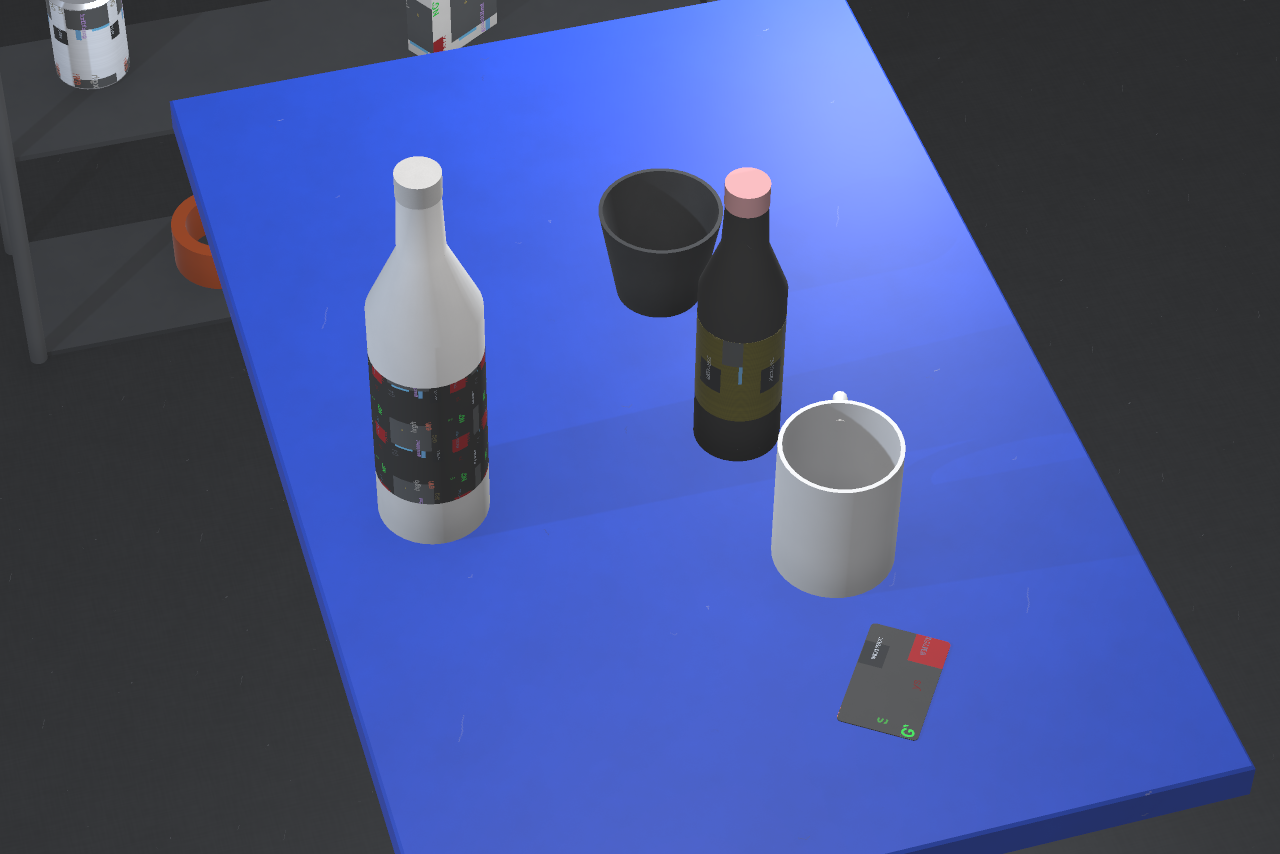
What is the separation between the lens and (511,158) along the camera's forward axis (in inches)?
99.00

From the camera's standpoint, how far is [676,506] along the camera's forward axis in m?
2.275

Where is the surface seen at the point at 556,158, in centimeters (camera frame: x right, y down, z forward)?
(-6.3, -20.1, 251.5)

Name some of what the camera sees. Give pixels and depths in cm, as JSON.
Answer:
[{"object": "bottle", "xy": [741, 329], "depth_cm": 221.1}]

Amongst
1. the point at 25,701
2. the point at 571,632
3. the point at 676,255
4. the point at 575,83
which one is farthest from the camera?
the point at 25,701

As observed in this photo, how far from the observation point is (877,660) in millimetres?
2183

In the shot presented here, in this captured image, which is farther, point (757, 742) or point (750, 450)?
point (750, 450)

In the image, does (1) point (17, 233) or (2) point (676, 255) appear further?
(1) point (17, 233)

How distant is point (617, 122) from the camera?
8.346 feet

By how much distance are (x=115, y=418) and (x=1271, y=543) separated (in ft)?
3.854

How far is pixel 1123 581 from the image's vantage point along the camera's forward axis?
2.233 metres

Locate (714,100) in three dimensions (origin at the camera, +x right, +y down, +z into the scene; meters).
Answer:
(0.057, -0.249, 2.562)

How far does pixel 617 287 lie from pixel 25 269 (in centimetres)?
115.8

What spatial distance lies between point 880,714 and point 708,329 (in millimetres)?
282

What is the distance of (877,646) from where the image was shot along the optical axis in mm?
2191

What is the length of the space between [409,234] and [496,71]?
53.2 centimetres

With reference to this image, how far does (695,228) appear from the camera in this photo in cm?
240.9

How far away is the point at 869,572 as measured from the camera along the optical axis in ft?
7.254
